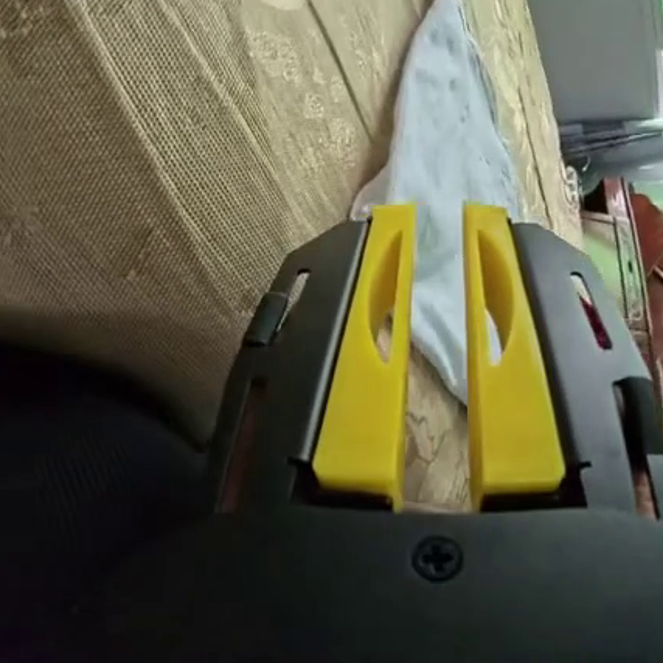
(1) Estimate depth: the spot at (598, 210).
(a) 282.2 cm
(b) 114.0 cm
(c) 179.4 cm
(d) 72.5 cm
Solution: (c)
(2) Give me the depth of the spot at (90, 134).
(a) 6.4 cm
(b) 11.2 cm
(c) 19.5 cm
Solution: (b)
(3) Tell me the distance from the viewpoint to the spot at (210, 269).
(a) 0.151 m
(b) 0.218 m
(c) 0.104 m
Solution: (a)
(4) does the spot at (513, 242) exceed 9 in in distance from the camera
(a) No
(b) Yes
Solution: (a)
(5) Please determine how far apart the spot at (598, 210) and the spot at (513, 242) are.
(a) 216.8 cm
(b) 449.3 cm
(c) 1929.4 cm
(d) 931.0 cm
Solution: (a)
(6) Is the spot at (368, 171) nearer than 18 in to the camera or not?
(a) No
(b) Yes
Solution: (b)
